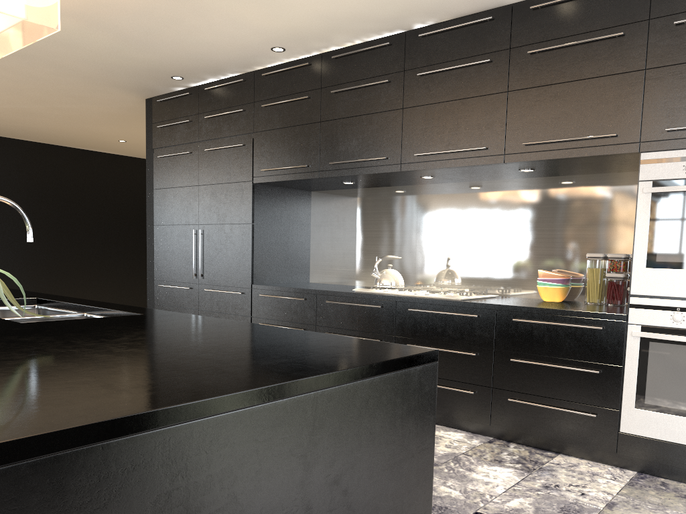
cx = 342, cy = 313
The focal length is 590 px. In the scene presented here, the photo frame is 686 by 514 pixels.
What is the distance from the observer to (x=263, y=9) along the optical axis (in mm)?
3513

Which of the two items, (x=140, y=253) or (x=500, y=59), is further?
(x=140, y=253)

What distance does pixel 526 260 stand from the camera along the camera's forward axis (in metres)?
4.07

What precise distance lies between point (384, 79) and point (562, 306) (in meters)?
1.86

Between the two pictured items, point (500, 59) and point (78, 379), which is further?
point (500, 59)

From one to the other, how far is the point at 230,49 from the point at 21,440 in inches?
160

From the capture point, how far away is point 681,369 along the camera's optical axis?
289cm

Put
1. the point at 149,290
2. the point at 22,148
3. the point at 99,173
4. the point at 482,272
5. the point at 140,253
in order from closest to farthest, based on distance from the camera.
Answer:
the point at 482,272 → the point at 149,290 → the point at 22,148 → the point at 99,173 → the point at 140,253

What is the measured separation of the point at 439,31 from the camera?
3.61 metres

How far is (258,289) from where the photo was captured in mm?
4802

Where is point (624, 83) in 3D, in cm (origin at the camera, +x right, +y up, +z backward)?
(141, 115, -297)

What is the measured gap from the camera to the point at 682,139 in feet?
9.27

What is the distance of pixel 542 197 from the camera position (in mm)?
3965

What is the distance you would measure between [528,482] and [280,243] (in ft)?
9.74

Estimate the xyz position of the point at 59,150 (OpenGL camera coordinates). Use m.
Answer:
(-4.06, 2.34, -8.48)

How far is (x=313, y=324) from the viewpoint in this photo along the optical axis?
4455 mm

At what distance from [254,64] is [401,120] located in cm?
145

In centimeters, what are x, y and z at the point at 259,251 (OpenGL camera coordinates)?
(-69, 51, -488)

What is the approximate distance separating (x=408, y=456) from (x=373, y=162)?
2.88 metres

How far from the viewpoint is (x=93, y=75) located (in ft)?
16.3

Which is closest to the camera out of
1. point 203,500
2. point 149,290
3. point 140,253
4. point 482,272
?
point 203,500

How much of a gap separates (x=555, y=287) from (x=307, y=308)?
1778mm

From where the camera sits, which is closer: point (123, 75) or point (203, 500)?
point (203, 500)
